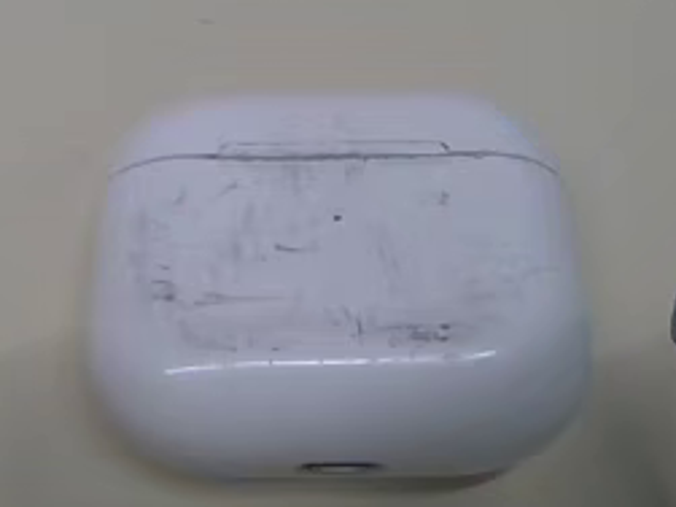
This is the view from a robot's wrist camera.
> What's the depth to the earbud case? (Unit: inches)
3.9 in
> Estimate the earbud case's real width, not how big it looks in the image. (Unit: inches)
1.9 in
